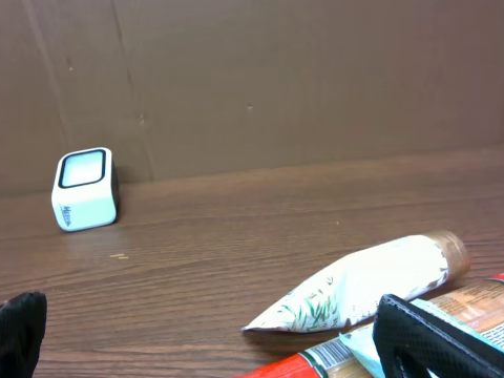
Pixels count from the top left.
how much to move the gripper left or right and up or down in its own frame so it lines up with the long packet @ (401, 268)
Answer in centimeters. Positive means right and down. (16.7, 11.5)
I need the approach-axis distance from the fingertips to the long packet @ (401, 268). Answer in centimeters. 16.8
